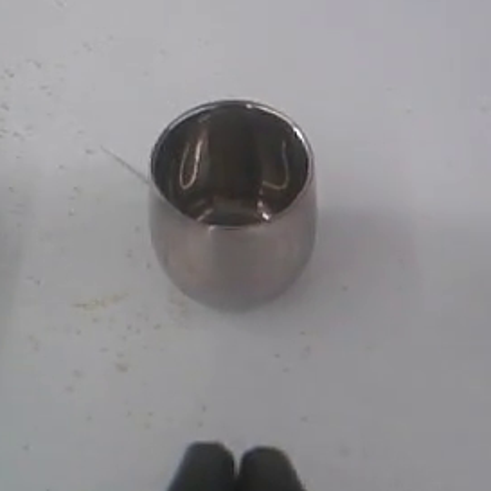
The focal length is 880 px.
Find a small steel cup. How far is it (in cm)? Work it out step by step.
Location: (232, 168)
Endpoints: (232, 101), (232, 310)
Apparent size = 310 − 101 = 209 px
Actual size ≈ 9.3 cm
Depth = focal length × actual size ÷ apparent size = 880 × 9.3 ÷ 209 = 39.2 cm
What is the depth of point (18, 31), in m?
0.516
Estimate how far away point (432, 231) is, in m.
0.436
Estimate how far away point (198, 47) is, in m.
0.505
